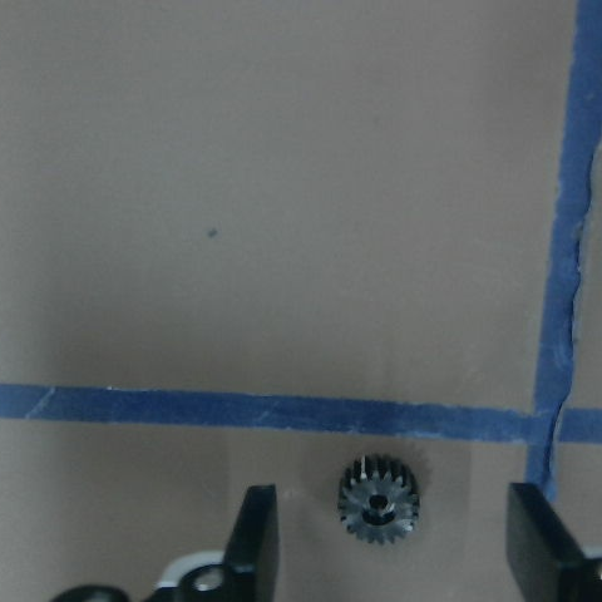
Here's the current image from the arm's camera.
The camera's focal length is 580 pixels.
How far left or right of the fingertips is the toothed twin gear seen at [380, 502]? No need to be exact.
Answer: 3 mm to the left
